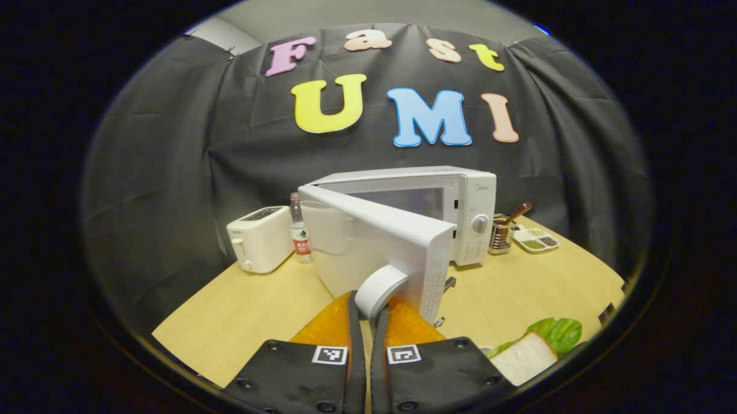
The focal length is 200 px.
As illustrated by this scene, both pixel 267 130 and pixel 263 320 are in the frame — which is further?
pixel 267 130

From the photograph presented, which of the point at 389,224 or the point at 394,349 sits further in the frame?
the point at 389,224

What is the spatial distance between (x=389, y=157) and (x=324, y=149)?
0.28 m

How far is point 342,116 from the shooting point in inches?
29.68

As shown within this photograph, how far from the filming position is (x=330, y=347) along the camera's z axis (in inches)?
2.56

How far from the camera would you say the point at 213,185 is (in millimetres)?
766

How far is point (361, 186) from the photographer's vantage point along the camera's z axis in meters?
0.43

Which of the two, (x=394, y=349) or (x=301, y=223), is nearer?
(x=394, y=349)

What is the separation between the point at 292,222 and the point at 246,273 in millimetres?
260

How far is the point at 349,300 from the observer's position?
0.12m

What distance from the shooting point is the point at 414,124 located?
2.523ft

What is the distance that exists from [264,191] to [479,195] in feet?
2.81

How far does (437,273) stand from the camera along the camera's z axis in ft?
0.38

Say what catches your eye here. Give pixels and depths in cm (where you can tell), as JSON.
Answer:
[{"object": "metal utensil holder", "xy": [502, 233], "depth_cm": 47.3}, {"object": "white toaster", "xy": [259, 237], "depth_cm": 48.5}, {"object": "wooden table", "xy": [251, 311], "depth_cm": 33.0}, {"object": "small divided dish", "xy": [536, 240]}, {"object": "bottle", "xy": [299, 231], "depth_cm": 57.2}, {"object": "white microwave", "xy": [461, 210], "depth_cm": 42.3}]

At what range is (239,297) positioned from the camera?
0.38 m

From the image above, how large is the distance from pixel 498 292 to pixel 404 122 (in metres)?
0.80

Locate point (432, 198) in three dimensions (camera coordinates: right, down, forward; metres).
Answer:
(0.174, -0.025, 0.500)

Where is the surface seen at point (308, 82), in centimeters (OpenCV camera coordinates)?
(-29.8, -70.9, 72.9)
